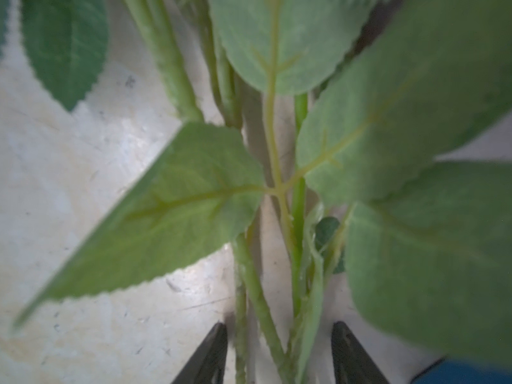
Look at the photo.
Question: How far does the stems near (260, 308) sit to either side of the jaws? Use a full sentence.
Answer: Centering the tool tip on the stems near (260, 308) calls for a sideways translation of 0.9 centimetres to the left.

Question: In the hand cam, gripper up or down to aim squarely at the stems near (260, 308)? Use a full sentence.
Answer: Going by the hand-eye camera, the hand must shift toward the stems near (260, 308) up.

